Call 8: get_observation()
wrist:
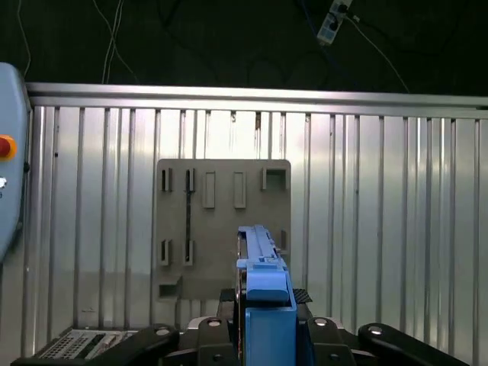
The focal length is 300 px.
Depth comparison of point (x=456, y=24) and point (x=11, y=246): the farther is point (x=456, y=24).
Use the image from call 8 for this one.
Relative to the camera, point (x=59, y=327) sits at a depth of 471 millimeters.
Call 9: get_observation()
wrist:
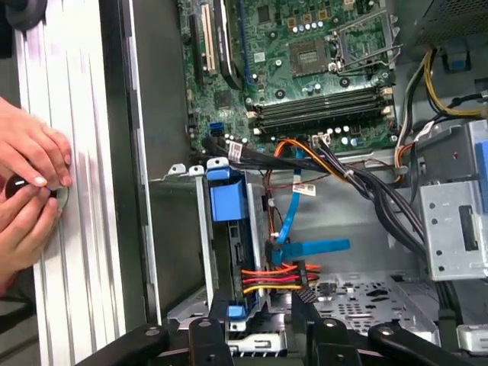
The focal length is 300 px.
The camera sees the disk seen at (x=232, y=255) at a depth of 233 millimeters.
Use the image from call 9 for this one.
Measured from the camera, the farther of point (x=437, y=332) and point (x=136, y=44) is point (x=136, y=44).
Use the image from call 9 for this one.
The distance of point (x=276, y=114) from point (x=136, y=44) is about 172 millimeters.
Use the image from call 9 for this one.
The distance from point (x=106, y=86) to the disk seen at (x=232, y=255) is 167 millimeters.
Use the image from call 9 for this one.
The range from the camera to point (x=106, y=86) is 240 millimeters.
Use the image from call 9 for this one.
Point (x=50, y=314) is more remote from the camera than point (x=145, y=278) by 225 millimeters.
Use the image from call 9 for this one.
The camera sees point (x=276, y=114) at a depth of 358 millimeters.
